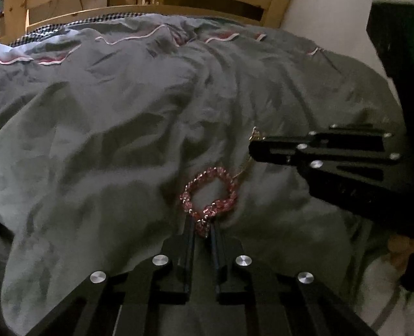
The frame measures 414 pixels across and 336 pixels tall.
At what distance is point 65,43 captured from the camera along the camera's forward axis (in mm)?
256

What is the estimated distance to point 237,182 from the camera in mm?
177

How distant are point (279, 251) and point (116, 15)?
2.508 ft

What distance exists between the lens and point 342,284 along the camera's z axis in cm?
12.5

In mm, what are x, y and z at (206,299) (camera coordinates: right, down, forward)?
(0, 84, 109)

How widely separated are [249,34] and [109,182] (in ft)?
1.532

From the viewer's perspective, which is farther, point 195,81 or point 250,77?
point 250,77

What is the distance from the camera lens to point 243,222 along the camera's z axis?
151 millimetres

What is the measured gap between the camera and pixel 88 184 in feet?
0.372

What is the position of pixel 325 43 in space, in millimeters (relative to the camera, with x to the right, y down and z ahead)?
(478, -504, 578)

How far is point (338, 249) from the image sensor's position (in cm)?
14.3

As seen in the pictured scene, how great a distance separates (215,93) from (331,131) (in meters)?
0.144

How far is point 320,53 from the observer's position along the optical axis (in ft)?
1.471

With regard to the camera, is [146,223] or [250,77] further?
[250,77]

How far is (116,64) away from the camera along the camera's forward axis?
0.211 metres

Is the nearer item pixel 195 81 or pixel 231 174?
pixel 231 174

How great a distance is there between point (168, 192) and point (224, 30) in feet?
1.447

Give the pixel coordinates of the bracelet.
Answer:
[209, 195]
